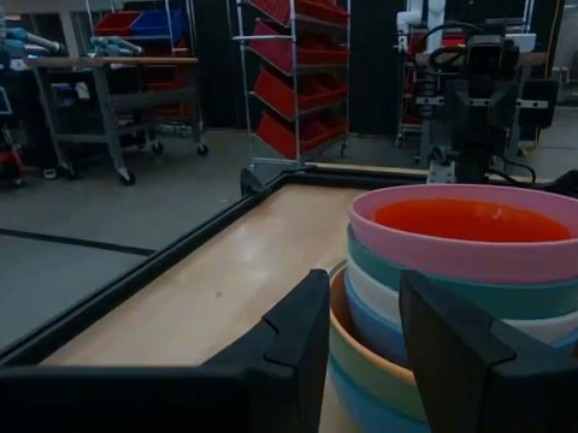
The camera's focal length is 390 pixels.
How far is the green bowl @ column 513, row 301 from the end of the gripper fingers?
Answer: 10.6 cm
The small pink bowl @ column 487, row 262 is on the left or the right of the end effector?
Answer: right
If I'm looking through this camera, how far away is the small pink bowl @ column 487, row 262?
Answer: 17.8 cm
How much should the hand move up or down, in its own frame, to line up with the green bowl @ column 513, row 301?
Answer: down by 4.2 cm
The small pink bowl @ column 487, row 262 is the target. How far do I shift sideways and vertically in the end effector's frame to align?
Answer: right by 6.0 cm; down by 2.4 cm
